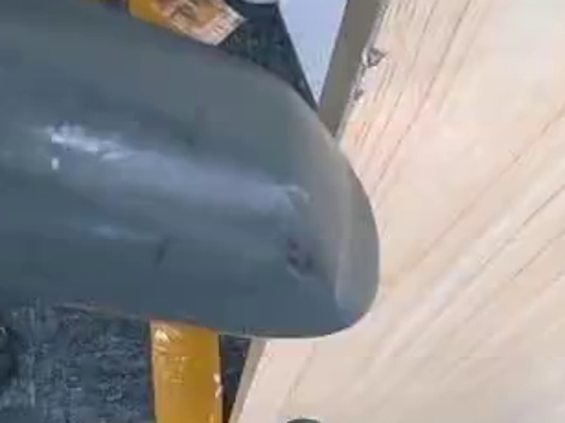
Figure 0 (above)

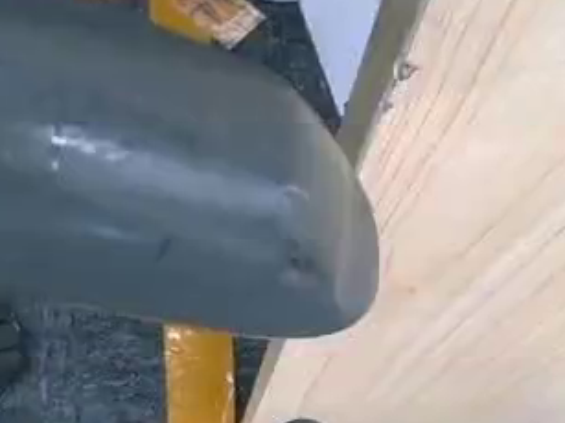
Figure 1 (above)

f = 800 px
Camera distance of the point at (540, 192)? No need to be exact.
Roughly 0.18 metres.
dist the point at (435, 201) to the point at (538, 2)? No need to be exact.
Looks like 0.06 metres.
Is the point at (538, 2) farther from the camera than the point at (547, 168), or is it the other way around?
The point at (547, 168) is further away.
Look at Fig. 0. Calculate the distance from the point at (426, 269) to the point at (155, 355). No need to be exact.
My estimate is 0.50 metres.
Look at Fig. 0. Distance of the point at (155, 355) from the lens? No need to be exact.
I'd say 0.70 metres.
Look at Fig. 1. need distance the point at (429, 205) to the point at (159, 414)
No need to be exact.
0.54 metres
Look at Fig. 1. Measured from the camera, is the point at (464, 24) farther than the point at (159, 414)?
No.
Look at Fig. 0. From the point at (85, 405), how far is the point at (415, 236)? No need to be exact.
~0.53 metres
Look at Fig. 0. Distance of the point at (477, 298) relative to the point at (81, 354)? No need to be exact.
Just about 0.50 metres.
